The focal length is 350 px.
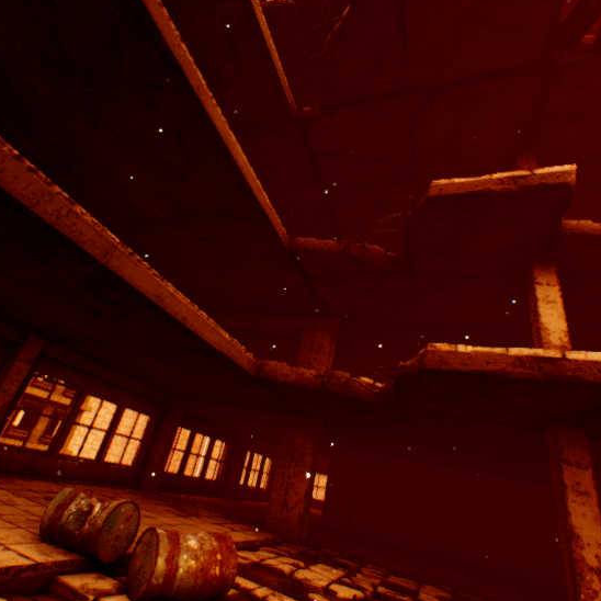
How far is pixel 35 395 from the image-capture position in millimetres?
22298

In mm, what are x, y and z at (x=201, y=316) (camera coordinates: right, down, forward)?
(-1493, 230, 5188)

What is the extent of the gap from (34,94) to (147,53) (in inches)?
97.5

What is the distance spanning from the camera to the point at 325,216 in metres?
11.3

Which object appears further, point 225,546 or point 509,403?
point 509,403

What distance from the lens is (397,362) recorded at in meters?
13.2

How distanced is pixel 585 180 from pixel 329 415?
8.24 m

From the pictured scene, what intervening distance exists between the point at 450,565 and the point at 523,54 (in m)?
12.6

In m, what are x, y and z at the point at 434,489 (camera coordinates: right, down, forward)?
(4.45, 6.30, 12.20)

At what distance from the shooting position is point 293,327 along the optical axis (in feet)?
37.0

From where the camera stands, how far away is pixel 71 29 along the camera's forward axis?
4421 millimetres

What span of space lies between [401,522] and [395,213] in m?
10.1

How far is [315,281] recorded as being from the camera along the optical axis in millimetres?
9120

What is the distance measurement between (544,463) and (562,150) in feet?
23.1

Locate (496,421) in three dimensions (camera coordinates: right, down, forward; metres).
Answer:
(3.34, 2.07, 6.27)

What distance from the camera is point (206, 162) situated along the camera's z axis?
241 inches

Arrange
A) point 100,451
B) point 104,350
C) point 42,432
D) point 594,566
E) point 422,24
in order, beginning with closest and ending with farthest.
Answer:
1. point 594,566
2. point 422,24
3. point 104,350
4. point 100,451
5. point 42,432

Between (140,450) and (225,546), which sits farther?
(140,450)

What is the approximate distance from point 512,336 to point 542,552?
21.4 feet

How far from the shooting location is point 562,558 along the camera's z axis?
520cm

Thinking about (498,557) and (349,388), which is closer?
(349,388)

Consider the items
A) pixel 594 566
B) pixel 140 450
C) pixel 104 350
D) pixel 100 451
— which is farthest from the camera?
pixel 140 450

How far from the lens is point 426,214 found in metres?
6.35
